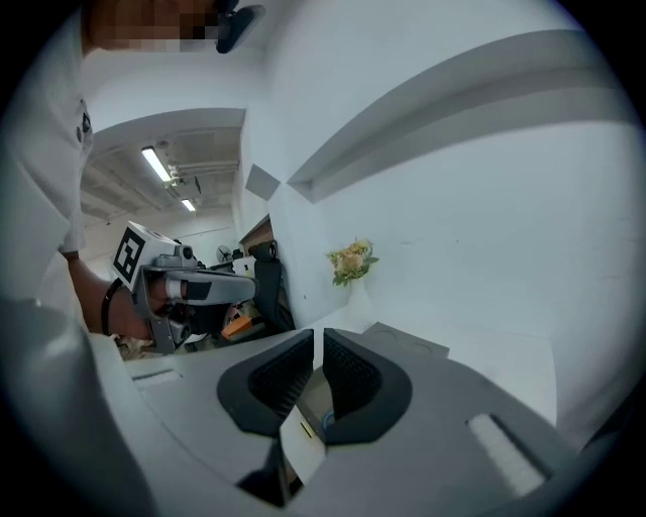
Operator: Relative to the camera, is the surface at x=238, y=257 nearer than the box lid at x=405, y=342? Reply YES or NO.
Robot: NO
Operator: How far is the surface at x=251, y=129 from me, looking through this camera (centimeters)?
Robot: Somewhere near 75.1 cm.
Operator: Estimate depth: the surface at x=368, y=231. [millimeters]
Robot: That's 665 mm.
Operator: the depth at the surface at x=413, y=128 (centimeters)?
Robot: 37.8 cm or so.
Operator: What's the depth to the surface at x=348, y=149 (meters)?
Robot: 0.607 m from the camera.
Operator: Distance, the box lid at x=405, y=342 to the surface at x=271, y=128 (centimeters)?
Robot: Roughly 130.3 cm.
